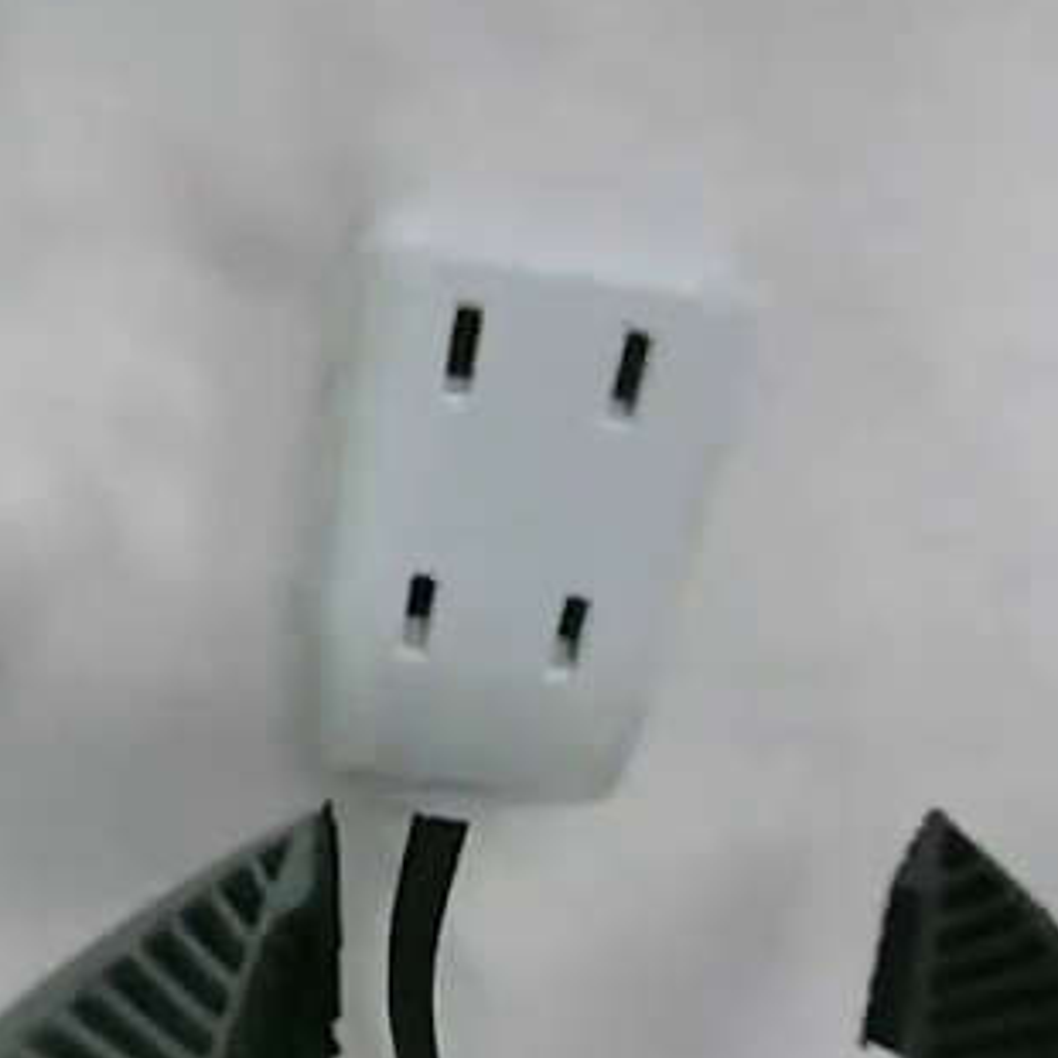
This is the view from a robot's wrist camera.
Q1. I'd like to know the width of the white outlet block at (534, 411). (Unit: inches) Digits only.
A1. 1.2

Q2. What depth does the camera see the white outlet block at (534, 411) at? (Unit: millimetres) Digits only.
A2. 126

